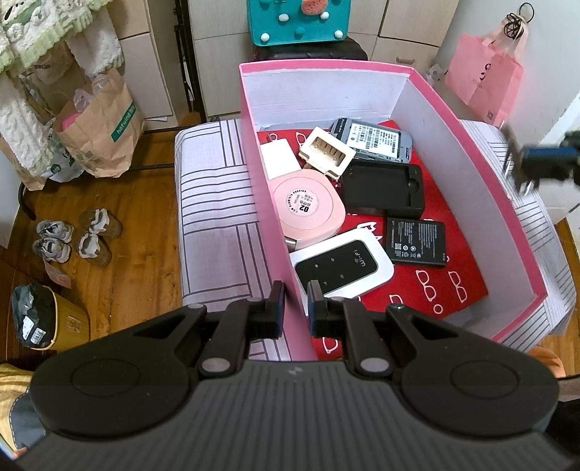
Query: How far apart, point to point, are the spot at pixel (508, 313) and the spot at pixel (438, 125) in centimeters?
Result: 20.8 cm or so.
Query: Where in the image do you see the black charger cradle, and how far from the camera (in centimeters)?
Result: (386, 190), 26.9 cm
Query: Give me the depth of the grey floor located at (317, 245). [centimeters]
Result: I can't spot any grey floor.
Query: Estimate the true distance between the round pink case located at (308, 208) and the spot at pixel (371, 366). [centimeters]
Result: Straight line: 19.2 cm.
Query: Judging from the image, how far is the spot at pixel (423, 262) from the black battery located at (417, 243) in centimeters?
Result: Roughly 2.0 cm in a straight line.
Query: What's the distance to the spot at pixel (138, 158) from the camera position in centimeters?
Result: The depth is 110.8 cm.
